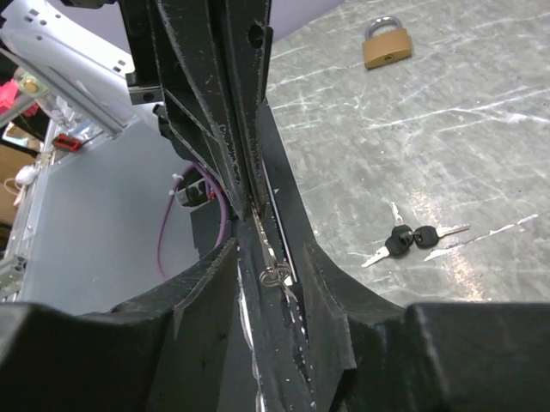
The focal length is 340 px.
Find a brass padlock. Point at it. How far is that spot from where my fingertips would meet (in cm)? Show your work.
Where the fingertips would meet: at (269, 246), depth ≈ 14.9 cm
Brass padlock: at (388, 47), depth ≈ 48.9 cm
Forward = object depth − fingertip depth = 48.9 − 14.9 = 34.0 cm
Right of the fingertips ≈ 16.2 cm
Down from the fingertips ≈ -24.7 cm
Distance = √(forward² + right² + down²) = √(34.0² + 16.2² + (-24.7)²) = 45.0 cm
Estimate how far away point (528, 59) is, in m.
0.403
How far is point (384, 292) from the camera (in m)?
0.346
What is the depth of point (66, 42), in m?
0.380
